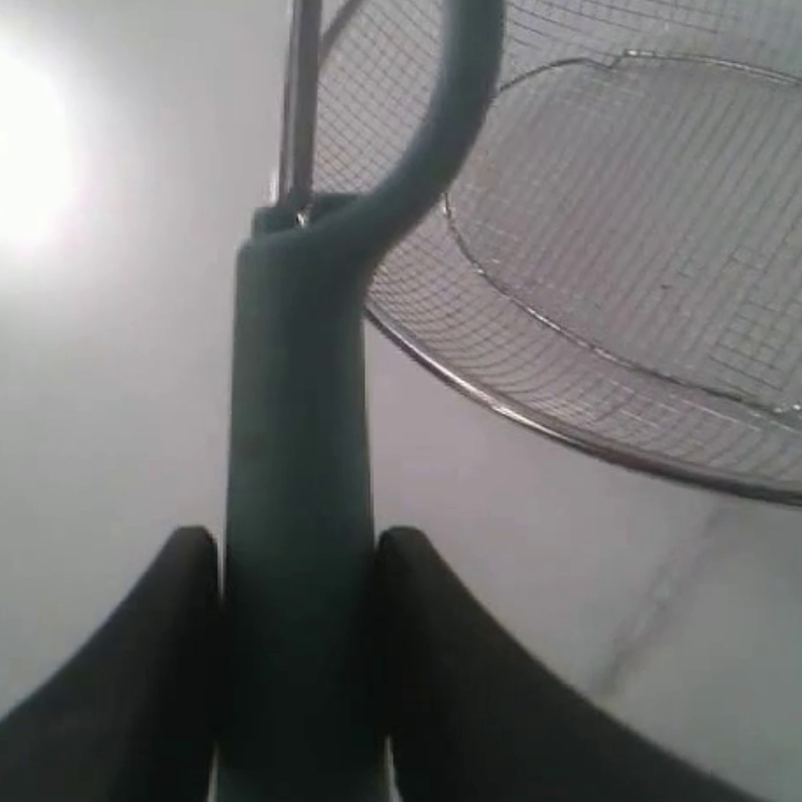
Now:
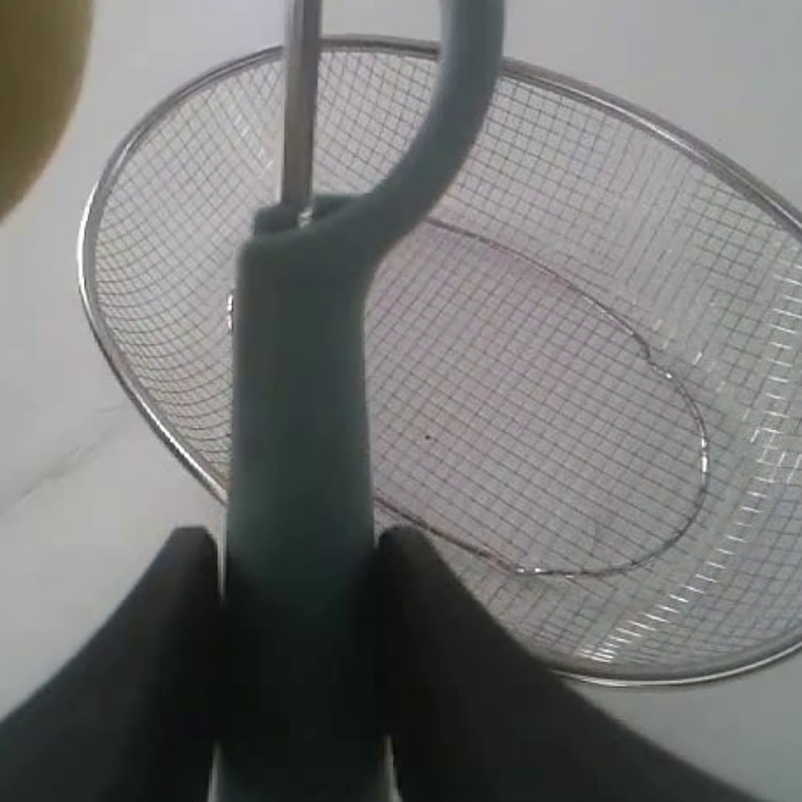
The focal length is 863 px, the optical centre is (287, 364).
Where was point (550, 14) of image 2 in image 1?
out of view
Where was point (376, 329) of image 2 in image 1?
[603, 182]
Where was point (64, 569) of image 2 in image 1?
hidden
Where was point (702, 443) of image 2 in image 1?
out of view
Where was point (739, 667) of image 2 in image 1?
out of view
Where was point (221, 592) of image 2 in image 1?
on the gripper
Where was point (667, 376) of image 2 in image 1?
out of view
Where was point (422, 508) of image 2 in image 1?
[661, 357]
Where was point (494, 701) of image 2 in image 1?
on the gripper
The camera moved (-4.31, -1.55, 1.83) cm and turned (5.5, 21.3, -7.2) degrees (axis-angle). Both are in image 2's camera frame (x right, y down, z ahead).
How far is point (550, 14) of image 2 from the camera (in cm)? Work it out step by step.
Same point in image 1: out of view, so can't triangulate
Depth by eye ≈ 46.1 cm
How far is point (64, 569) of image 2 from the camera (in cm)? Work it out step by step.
Same point in image 1: hidden, so can't triangulate
Depth by eye ≈ 35.2 cm
